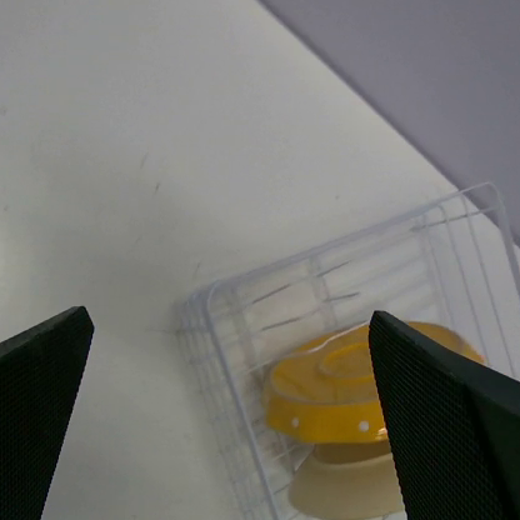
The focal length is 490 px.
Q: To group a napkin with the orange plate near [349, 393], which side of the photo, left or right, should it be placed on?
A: Right
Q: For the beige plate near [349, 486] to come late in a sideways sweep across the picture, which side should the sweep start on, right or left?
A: Left
